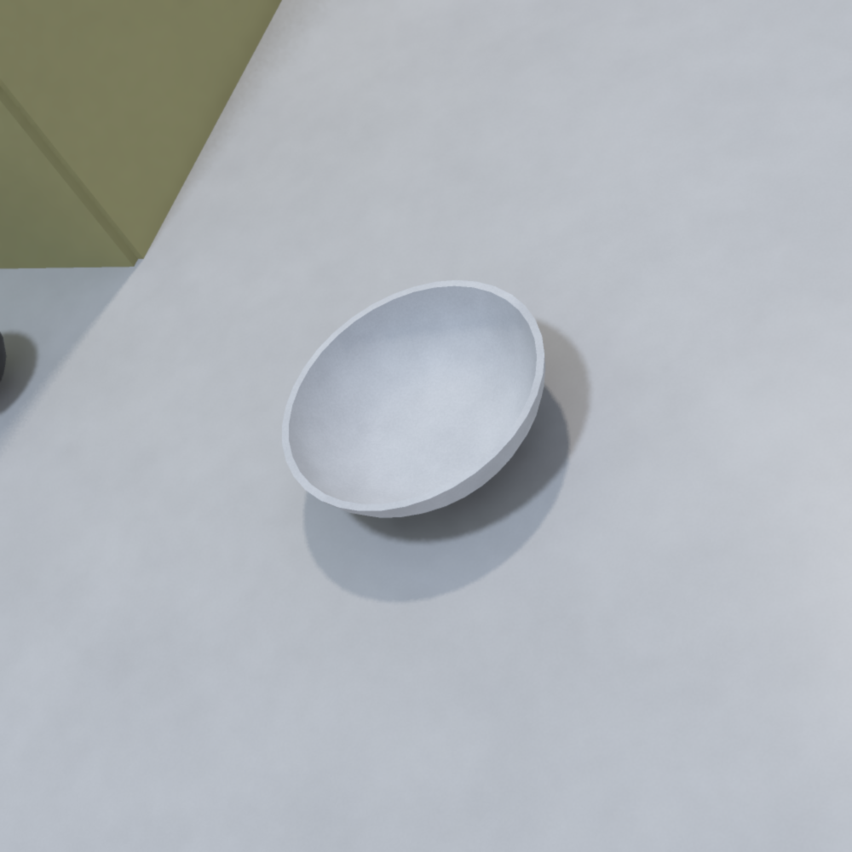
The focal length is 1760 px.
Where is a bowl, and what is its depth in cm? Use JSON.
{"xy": [416, 400], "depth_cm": 70.6}
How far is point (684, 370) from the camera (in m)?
0.662
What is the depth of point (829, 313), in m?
0.649
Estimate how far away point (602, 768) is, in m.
0.574
